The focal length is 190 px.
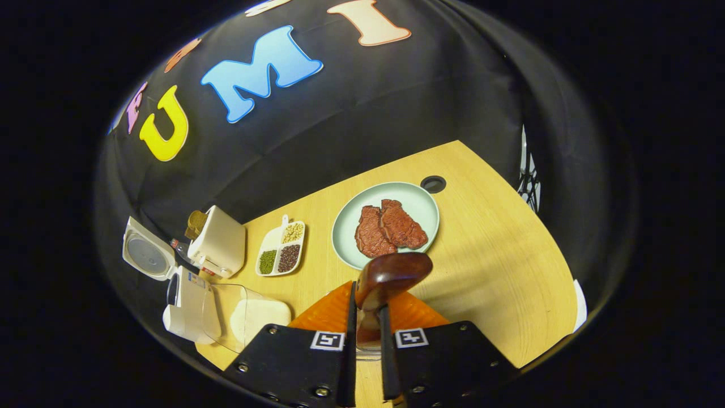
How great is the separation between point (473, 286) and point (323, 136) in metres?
0.546

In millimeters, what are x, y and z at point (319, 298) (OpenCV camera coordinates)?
(-79, 186, 287)

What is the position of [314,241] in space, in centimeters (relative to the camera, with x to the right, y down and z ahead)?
(-10.9, 8.5, 39.0)

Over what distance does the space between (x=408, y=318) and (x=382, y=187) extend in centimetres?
31.9

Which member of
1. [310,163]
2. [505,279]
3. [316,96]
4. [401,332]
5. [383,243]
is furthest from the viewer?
[310,163]

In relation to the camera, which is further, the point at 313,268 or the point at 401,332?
the point at 313,268

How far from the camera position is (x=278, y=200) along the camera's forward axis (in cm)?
62.5

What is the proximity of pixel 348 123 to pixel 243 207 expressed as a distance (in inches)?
21.31

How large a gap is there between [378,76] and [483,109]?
35.8 centimetres

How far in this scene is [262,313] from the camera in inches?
8.38

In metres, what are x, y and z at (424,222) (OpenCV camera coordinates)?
(0.105, 0.029, 0.298)

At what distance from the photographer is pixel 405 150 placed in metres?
0.540

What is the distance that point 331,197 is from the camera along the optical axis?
0.478 m

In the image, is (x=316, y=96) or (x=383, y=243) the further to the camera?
(x=316, y=96)

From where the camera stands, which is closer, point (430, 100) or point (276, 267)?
point (276, 267)

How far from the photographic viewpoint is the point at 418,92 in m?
0.408

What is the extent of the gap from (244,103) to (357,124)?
0.374m

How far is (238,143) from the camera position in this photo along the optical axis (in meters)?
0.455

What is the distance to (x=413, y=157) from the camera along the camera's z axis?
0.456 m

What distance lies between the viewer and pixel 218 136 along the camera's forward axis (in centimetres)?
41.4

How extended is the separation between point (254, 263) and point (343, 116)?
0.538m

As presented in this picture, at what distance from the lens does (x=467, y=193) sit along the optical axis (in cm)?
31.0

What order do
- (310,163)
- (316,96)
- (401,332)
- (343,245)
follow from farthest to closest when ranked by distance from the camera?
1. (310,163)
2. (316,96)
3. (343,245)
4. (401,332)
